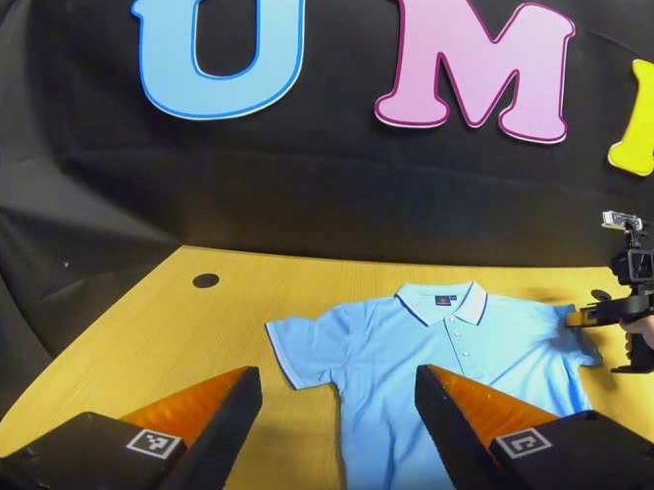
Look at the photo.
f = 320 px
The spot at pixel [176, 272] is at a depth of 58.5 cm.
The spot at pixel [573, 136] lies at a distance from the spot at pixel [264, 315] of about 65.3 cm.
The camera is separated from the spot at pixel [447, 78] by 39.7 cm.
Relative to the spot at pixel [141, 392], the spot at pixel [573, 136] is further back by 10.4 cm.
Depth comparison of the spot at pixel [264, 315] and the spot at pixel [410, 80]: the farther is the spot at pixel [264, 315].
